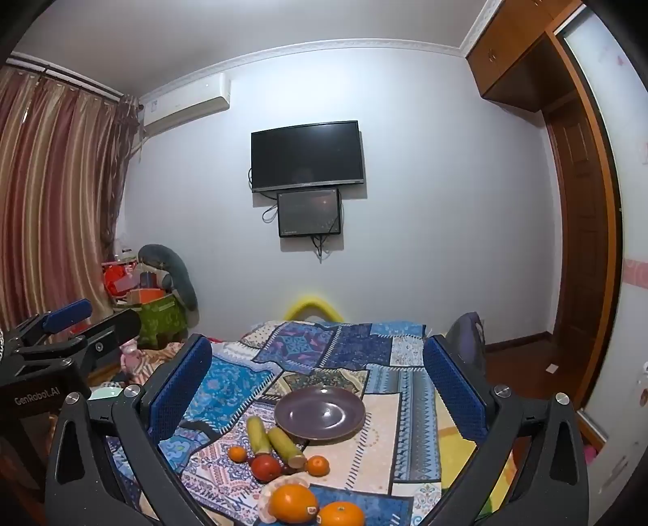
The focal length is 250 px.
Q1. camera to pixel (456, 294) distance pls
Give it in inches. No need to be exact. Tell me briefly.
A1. The camera is separated from pixel (456, 294) by 61 in.

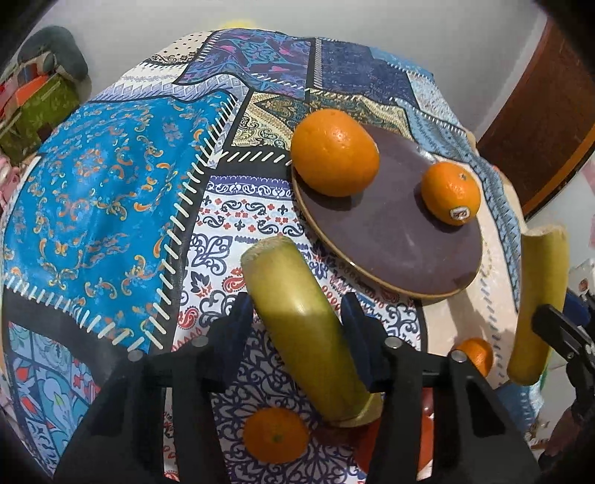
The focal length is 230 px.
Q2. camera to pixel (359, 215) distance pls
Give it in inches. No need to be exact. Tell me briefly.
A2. The camera is separated from pixel (359, 215) by 7 in.

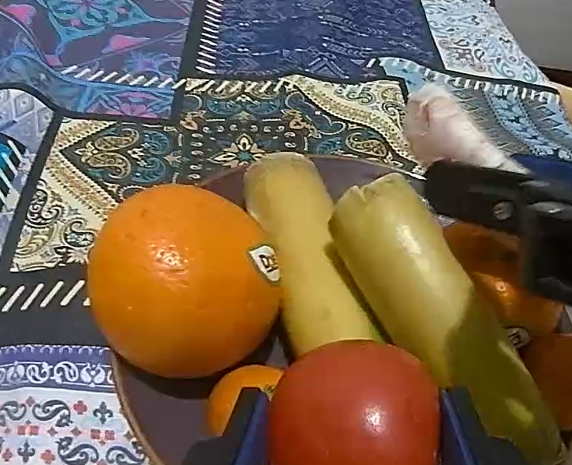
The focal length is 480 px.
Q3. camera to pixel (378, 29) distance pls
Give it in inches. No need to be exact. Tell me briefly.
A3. The camera is separated from pixel (378, 29) by 16 in.

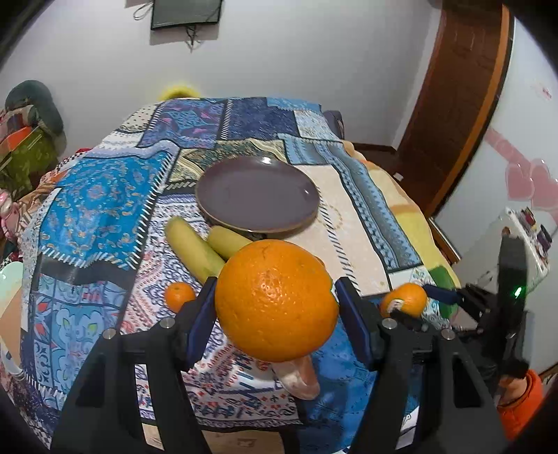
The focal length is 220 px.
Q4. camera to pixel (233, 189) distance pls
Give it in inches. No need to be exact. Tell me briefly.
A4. The camera is separated from pixel (233, 189) by 13 in.

